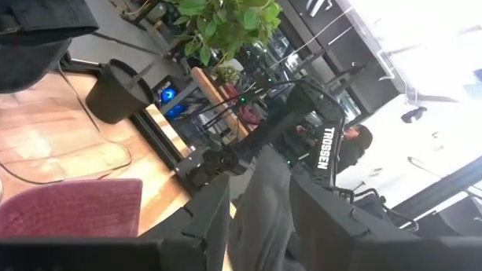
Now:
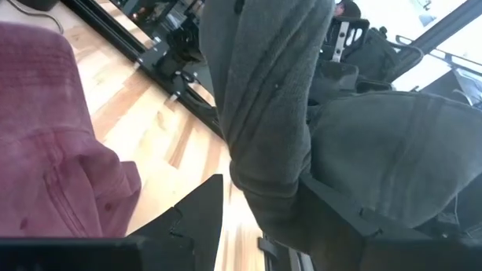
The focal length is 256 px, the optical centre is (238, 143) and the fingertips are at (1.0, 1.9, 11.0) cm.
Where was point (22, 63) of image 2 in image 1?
[111, 209]
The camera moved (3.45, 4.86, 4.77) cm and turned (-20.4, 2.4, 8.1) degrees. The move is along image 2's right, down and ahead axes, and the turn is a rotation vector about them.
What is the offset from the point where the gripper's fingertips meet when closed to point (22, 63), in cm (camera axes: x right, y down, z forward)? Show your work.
Same point in image 1: (111, 209)
Lens distortion: small
Without the rotation = (111, 209) rotated by (20.4, -2.4, -8.1) degrees = (107, 135)
Disparity in x = 107 - 22 = 85 px
Pixels from centre = 107 - 238 = -131 px
Depth = (focal length * move right - pixels from centre * move ahead) / disparity = (256 * 3.45 - (-131) * 4.77) / 85 = (883.2 - (-624.87)) / 85 = 1508.07 / 85 = 17.7 cm
Right of the camera ≈ -15.2 cm
Down from the camera ≈ -5.7 cm
Offset = (right, down, depth) - fingertips = (-15.2, -5.7, 17.7) - (1.0, 1.9, 11.0) = (-16.2, -7.6, 6.7) cm
Is that point where the fingertips would close? no
